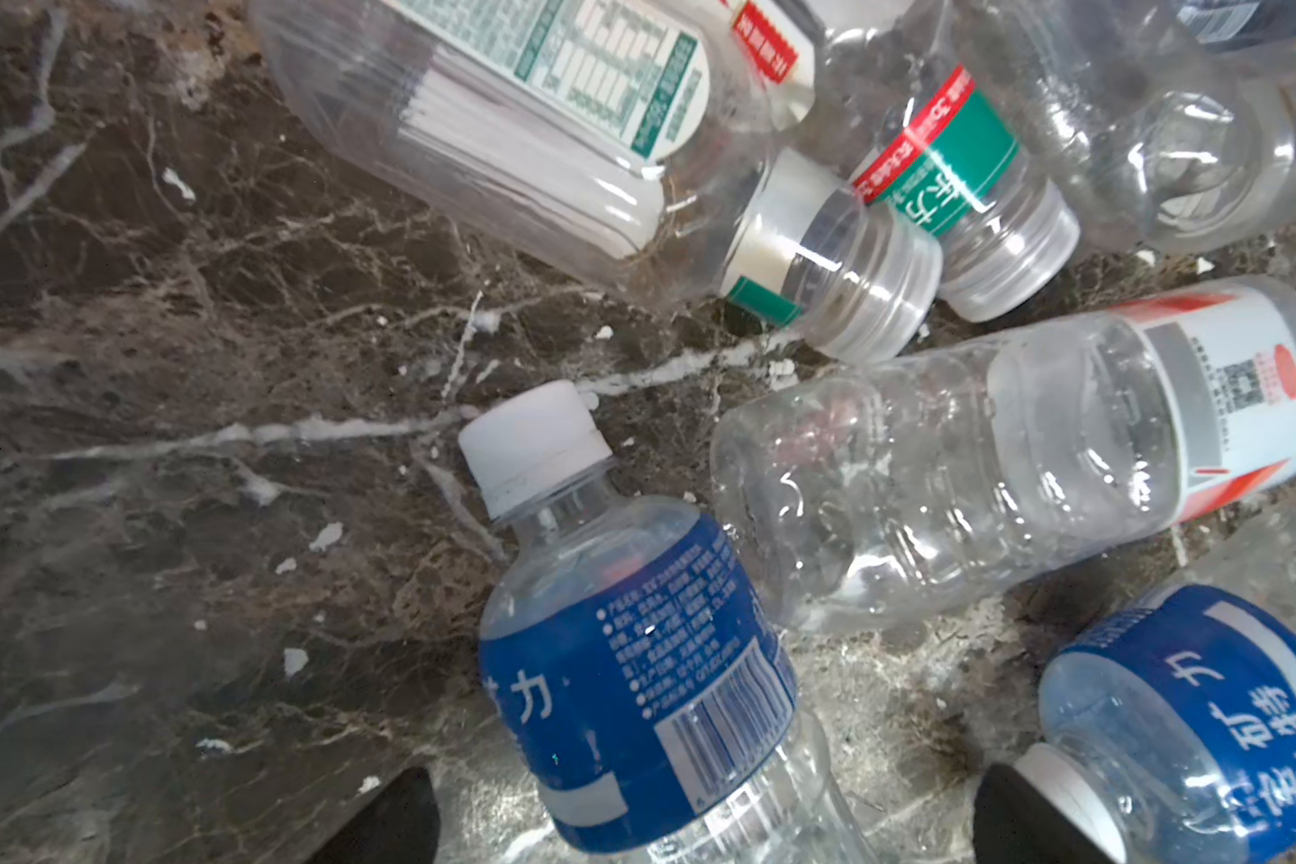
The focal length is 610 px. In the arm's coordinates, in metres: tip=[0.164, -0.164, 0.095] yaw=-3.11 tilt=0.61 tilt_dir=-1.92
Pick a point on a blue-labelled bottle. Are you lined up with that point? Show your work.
Blue-labelled bottle: pixel (636, 663)
Where the gripper would land if it went straight down: (662, 746)
Error right in the picture ~ -0.006 m
Error up in the picture ~ 0.015 m
Picture right, in the arm's axes = (cos(yaw), sin(yaw)) = (cos(-3.11), sin(-3.11)) = (-1.000, -0.032)
Picture up, in the arm's axes = (-sin(yaw), cos(yaw)) = (0.032, -1.000)
Move = error right * picture right + error up * picture up = -0.006 * (-1.000, -0.032) + 0.015 * (0.032, -1.000) = (0.006, -0.015) m
Target = tip + move = (0.164, -0.164) + (0.006, -0.015) = (0.170, -0.179) m
Distance to move = sqrt(0.006**2 + (-0.015)**2) = 0.016 m
Lined up (within 0.02 m)? 0.016 < 0.02, so yes
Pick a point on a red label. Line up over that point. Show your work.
Red label: pixel (767, 48)
Where the gripper would land if it went straight down: (662, 746)
Error right in the picture ~ 0.030 m
Error up in the picture ~ 0.149 m
Picture right, in the arm's axes = (cos(yaw), sin(yaw)) = (cos(-3.11), sin(-3.11)) = (-1.000, -0.032)
Picture up, in the arm's axes = (-sin(yaw), cos(yaw)) = (0.032, -1.000)
Move = error right * picture right + error up * picture up = 0.030 * (-1.000, -0.032) + 0.149 * (0.032, -1.000) = (-0.025, -0.150) m
Target = tip + move = (0.164, -0.164) + (-0.025, -0.150) = (0.139, -0.314) m
Distance to move = sqrt((-0.025)**2 + (-0.150)**2) = 0.152 m
Already lined up (within 0.02 m)? 0.152 >= 0.02, so no
